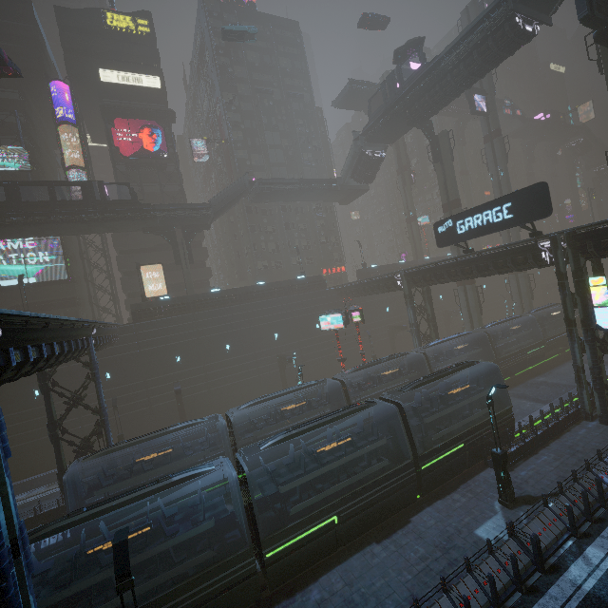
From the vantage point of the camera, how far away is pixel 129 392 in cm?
3127

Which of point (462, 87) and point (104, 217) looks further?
point (104, 217)

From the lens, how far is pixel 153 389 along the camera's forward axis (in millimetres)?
32000

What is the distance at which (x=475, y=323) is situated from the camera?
35.7 meters

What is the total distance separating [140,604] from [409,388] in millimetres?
14087

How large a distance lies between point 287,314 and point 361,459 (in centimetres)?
2399

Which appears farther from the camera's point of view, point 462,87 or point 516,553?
point 462,87

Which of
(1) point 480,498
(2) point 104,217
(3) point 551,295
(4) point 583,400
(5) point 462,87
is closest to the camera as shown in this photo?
(1) point 480,498

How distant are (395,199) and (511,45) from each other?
56.0 meters

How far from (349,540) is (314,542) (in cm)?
187

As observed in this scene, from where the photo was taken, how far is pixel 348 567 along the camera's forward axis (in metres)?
12.3

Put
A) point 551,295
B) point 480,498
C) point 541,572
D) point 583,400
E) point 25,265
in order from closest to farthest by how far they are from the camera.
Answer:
1. point 541,572
2. point 480,498
3. point 583,400
4. point 25,265
5. point 551,295

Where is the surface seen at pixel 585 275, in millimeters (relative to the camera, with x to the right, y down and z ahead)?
(18705, -1861, 20188)

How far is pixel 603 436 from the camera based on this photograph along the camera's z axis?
57.4 ft

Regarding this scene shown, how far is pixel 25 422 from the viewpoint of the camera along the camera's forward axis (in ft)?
90.2

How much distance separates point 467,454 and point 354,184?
3849 cm

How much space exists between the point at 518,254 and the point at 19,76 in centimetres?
3955

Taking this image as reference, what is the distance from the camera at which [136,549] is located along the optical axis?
10391 millimetres

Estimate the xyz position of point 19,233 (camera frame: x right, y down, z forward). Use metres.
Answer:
(-29.04, -7.22, 31.03)

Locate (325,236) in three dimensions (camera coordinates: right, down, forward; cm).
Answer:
(379, -1204, 5388)

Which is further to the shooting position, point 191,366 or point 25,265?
point 25,265

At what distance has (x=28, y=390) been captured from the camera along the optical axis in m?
27.9

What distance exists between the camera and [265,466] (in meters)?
13.6
